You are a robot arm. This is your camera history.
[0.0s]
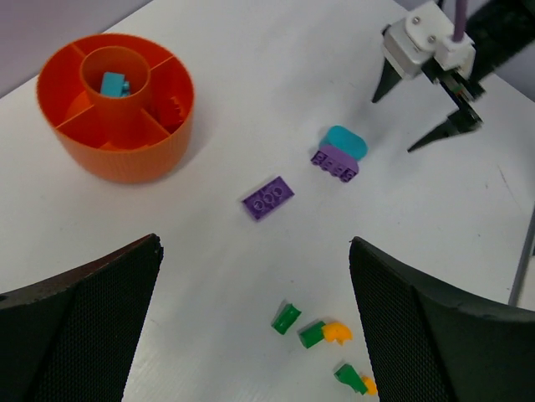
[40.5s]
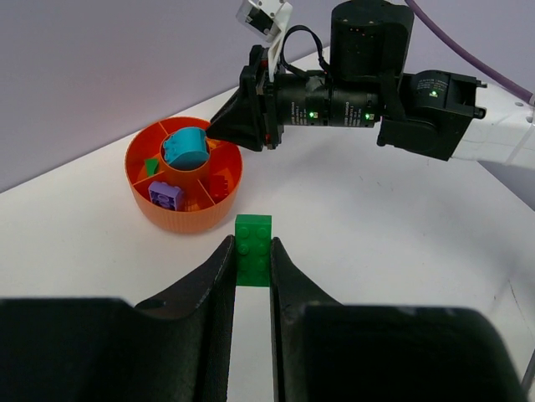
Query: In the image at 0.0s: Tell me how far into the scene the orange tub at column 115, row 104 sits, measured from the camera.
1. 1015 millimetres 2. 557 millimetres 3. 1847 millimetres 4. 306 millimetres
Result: 4. 306 millimetres
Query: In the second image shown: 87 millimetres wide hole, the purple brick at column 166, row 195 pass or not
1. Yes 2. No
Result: 1. Yes
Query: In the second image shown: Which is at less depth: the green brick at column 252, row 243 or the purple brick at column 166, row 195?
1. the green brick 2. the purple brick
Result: 1. the green brick
